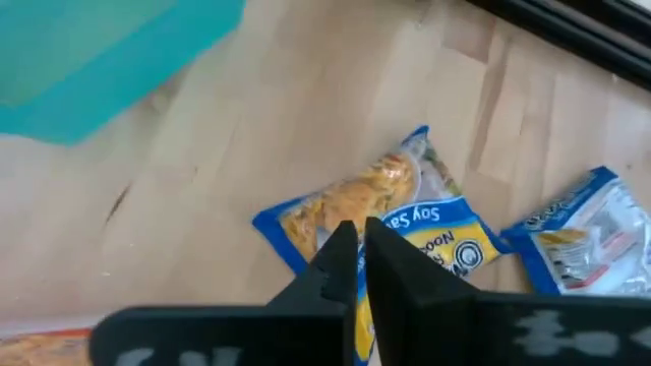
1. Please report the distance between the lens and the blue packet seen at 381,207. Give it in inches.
9.6 in or so.
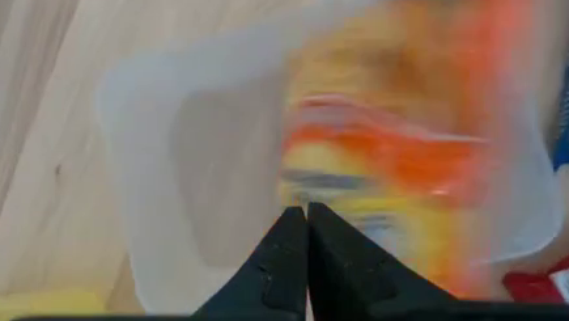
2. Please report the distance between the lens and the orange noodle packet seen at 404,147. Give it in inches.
9.1 in or so.
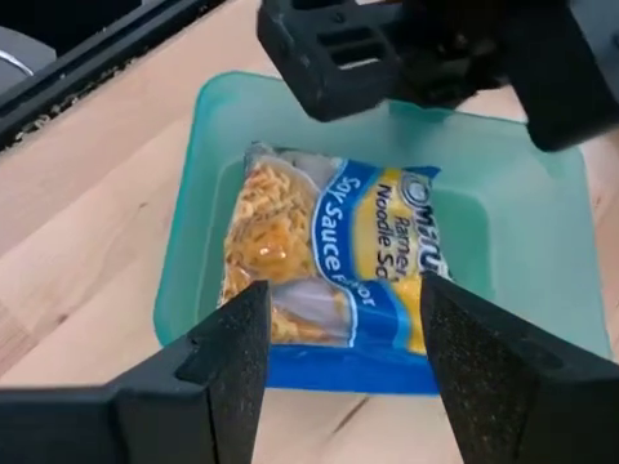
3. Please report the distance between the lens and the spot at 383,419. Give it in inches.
8.5 in or so.
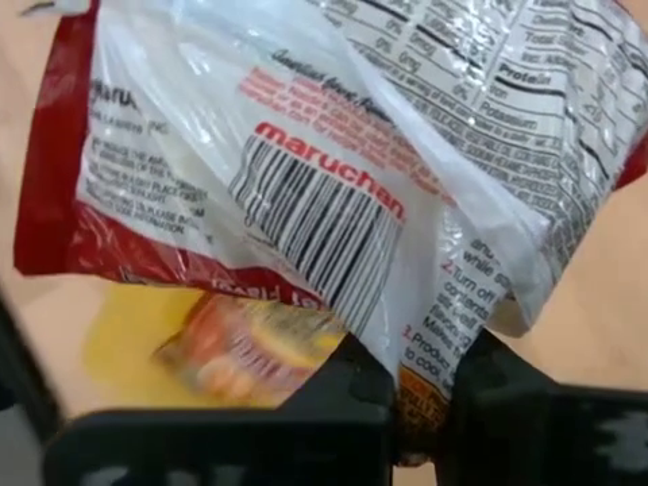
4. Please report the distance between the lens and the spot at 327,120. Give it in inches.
2.9 in or so.
